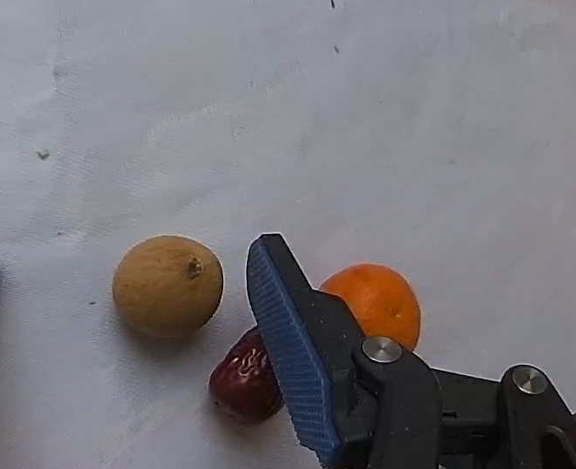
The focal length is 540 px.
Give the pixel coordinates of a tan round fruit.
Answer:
[168, 285]

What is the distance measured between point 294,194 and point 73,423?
0.087 metres

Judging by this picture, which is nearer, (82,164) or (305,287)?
(305,287)

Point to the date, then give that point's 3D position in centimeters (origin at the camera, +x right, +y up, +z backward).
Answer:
(245, 387), at (-0.8, -3.6, -12.4)

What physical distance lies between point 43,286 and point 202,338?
4.3 centimetres

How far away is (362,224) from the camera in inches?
6.56

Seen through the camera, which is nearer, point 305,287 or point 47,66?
point 305,287

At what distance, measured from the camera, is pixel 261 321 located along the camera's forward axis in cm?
11.9

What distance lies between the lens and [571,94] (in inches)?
9.70

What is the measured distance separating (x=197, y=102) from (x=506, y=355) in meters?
0.146

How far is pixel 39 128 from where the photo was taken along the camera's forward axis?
0.410 feet

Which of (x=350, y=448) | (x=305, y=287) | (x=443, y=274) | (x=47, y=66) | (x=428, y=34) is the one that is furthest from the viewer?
(x=428, y=34)

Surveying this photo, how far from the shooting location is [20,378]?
0.374 feet

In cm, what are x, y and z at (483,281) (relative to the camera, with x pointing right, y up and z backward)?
(7.3, -2.0, -18.8)

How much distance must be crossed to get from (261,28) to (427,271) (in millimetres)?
96

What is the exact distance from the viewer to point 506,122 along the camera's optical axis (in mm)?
212

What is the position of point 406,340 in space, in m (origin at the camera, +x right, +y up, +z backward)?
(0.032, -0.029, -0.139)

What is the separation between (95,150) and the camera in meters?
0.131

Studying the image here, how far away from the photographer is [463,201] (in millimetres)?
190
